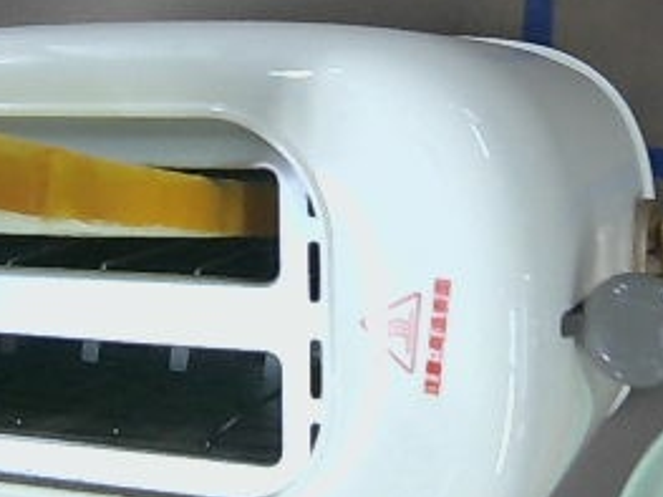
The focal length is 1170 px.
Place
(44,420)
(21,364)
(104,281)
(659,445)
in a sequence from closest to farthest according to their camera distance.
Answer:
1. (104,281)
2. (44,420)
3. (21,364)
4. (659,445)

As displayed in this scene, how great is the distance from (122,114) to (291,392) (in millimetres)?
73

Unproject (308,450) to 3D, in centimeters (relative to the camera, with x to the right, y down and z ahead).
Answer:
(-0.5, 4.5, 26.4)

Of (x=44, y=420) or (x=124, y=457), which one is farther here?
(x=44, y=420)

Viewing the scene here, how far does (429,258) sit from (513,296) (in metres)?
0.02

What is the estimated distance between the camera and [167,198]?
0.822 feet

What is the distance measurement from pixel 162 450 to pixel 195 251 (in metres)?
0.05

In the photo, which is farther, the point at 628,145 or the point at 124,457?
the point at 628,145

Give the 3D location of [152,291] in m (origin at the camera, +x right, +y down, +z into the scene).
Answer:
(-0.041, 0.010, 0.273)

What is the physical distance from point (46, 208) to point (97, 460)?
89mm

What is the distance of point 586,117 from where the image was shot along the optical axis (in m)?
0.31

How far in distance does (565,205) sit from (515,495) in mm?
64

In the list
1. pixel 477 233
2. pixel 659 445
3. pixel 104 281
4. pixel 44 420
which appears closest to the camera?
pixel 477 233

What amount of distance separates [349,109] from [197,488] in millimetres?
98

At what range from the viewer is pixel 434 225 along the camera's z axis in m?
0.24

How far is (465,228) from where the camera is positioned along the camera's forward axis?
0.24m

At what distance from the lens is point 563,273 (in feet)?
0.81

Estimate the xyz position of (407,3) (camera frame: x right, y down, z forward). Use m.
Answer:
(0.026, -0.085, 0.404)

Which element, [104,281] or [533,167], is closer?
[533,167]

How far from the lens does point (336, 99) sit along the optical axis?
0.25 meters

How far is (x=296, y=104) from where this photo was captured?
0.820 feet

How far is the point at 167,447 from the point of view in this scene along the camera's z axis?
11.25 inches

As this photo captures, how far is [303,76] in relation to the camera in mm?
249
